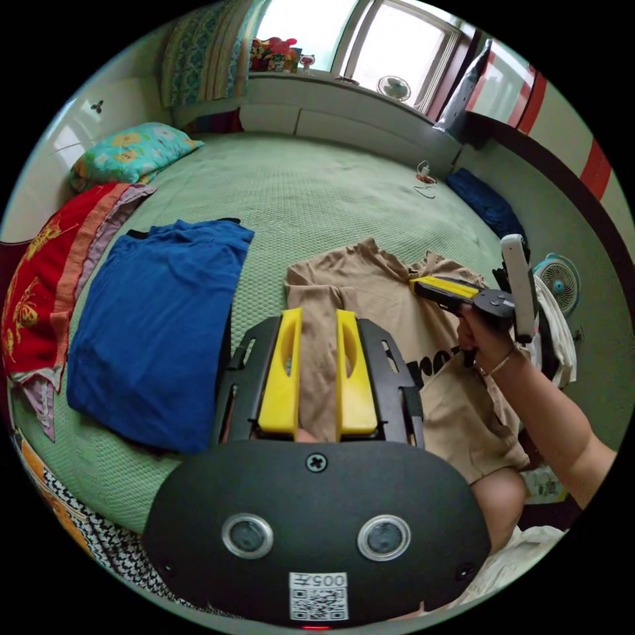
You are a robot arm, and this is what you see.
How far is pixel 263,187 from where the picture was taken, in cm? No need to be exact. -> Roughly 48 cm.
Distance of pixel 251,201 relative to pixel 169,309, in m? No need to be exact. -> They're about 0.37 m apart.
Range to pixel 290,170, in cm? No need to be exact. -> Somewhere near 58 cm.
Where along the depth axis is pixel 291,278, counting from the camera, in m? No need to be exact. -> It's roughly 0.31 m from the lens.
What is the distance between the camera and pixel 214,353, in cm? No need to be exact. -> It's 22 cm away.
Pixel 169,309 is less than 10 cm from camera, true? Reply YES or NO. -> NO.
